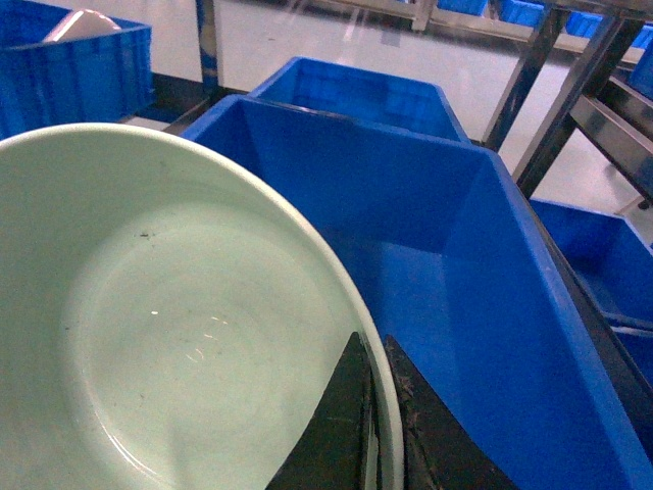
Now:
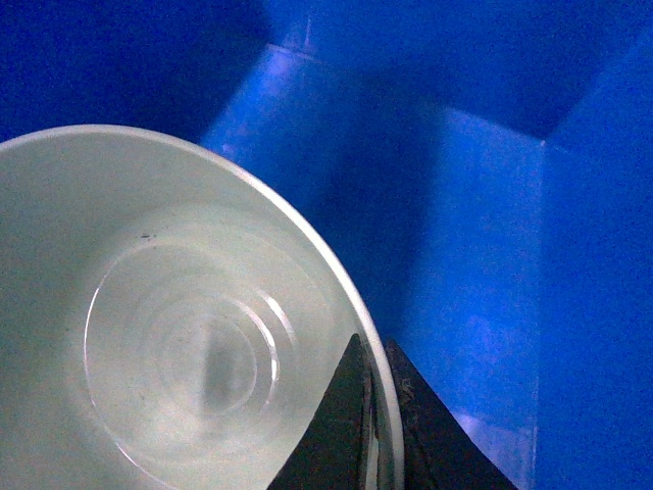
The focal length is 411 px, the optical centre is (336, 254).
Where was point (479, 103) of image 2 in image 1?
[399, 237]
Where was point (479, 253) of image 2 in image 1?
[414, 315]
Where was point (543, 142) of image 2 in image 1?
[440, 255]
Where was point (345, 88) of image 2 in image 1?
hidden
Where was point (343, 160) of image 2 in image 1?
hidden
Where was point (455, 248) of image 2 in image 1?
[400, 314]
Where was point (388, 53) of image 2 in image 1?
[343, 215]
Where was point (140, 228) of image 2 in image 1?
moved
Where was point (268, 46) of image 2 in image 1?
hidden
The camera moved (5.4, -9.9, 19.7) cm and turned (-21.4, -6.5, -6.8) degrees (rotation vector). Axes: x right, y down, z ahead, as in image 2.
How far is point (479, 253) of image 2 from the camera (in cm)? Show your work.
Same point in image 1: (414, 315)
Lens distortion: small
Without the rotation = (414, 315) rotated by (21.4, 6.5, 6.8) degrees = (466, 171)
Parallax in y = 171 - 253 = -82 px
Pixels from centre = 171 - 254 = -83 px
Depth = (focal length * move down - pixels from centre * move ahead) / parallax = (411 * (-9.9) - (-83) * 19.7) / (-82) = (-4068.9 - (-1635.1)) / (-82) = -2433.8 / (-82) = 29.7 cm
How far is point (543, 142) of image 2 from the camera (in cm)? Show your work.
Same point in image 1: (440, 255)
Lens distortion: small
Without the rotation = (440, 255) rotated by (21.4, 6.5, 6.8) degrees = (510, 108)
Parallax in y = 108 - 142 = -34 px
Pixels from centre = 108 - 254 = -146 px
Depth = (focal length * move down - pixels from centre * move ahead) / parallax = (411 * (-9.9) - (-146) * 19.7) / (-34) = (-4068.9 - (-2876.2)) / (-34) = -1192.7 / (-34) = 35.1 cm
